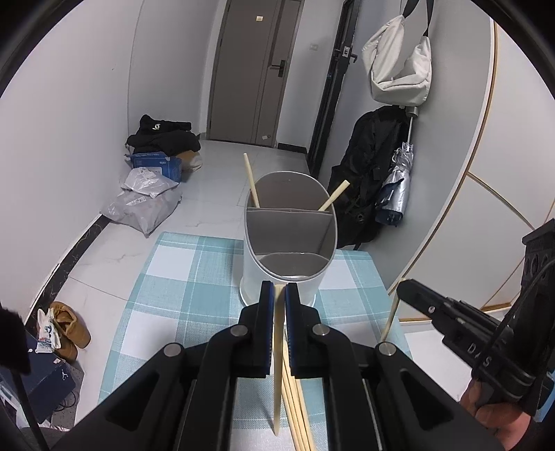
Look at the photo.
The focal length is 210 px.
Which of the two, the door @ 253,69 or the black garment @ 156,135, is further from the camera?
The door is farther.
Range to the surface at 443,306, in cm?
Looks like 11.6 cm.
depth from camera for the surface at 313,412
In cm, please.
The camera is 19.1 cm from the surface at 313,412.
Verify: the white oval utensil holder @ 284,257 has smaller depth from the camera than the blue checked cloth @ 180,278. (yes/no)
Yes
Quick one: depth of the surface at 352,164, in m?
Estimated at 0.521 m.
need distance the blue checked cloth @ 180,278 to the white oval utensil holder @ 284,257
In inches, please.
Approximately 7.4 in.
